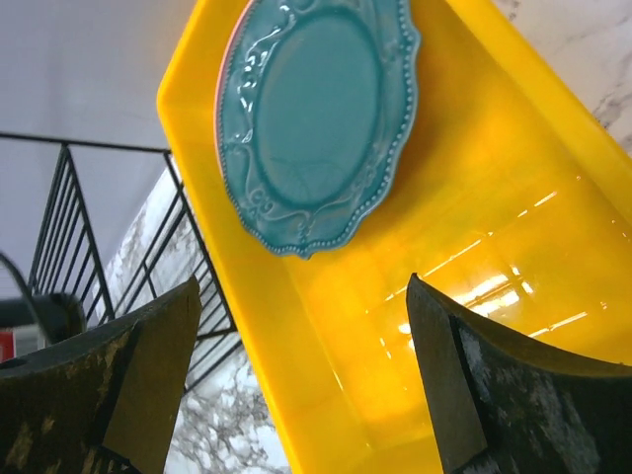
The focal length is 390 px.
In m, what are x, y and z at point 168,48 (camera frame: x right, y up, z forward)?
(-0.138, 0.175, 0.352)

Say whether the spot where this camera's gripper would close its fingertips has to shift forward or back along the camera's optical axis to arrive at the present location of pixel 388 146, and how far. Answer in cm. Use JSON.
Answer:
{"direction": "forward", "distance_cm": 5.9}

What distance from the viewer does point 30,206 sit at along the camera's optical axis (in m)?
0.47

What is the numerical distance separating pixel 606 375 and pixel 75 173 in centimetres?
35.8

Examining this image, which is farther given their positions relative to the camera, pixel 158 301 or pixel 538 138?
pixel 538 138

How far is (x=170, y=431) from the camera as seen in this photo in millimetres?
118

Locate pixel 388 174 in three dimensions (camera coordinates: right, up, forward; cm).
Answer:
(3.8, 3.5, 20.9)

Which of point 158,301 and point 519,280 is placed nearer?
point 158,301

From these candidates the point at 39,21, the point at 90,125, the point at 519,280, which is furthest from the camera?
the point at 90,125

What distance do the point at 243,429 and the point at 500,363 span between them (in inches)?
15.60

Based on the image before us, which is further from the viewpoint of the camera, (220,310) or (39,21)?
(220,310)

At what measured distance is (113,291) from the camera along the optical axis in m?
0.66

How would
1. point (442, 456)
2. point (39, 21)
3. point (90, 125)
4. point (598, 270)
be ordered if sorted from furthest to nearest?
1. point (90, 125)
2. point (39, 21)
3. point (598, 270)
4. point (442, 456)

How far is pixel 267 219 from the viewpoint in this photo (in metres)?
0.31

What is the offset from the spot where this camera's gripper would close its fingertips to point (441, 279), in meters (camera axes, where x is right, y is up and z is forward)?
(0.083, -0.006, 0.091)

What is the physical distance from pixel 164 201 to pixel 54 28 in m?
0.24

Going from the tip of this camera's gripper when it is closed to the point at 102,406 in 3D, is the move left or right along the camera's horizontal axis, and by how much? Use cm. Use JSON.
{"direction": "left", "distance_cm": 4.0}

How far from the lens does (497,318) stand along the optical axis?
21.8 centimetres

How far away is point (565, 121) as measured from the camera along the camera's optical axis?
0.14 metres

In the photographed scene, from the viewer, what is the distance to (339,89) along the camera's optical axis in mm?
262

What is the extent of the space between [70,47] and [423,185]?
1.006 feet

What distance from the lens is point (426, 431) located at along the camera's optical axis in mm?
254

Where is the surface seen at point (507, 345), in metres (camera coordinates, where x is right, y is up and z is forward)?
(0.041, -0.023, 0.084)

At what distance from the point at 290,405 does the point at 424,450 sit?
9.2cm

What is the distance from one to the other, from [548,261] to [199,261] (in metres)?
0.36

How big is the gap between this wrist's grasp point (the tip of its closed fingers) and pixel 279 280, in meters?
0.18

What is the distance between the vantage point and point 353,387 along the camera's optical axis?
0.29 meters
